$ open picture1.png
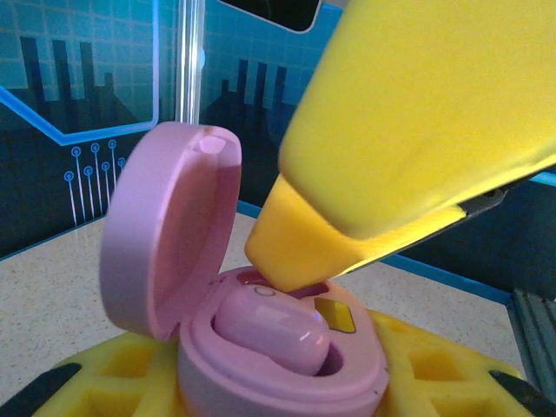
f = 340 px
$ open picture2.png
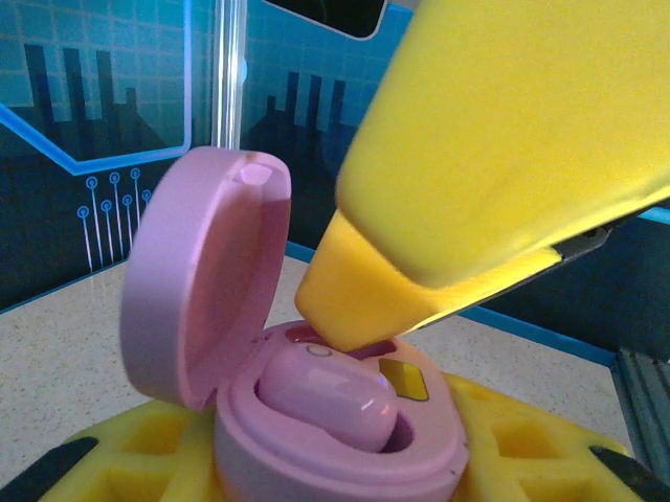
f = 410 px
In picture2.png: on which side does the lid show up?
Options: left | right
left
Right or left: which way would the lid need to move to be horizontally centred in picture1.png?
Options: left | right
right
